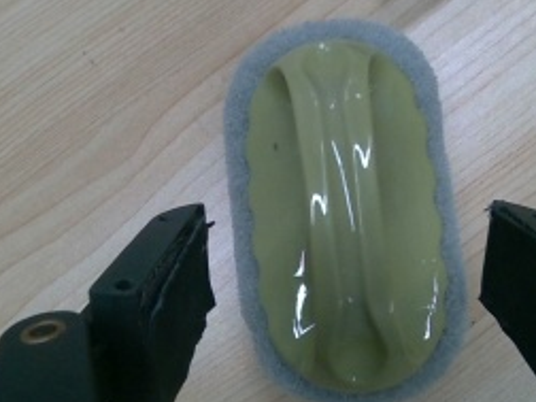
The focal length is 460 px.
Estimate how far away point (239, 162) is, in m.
0.173
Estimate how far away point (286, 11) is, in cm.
19.6
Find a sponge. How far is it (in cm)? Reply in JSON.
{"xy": [352, 286], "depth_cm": 13.9}
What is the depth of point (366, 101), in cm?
14.4
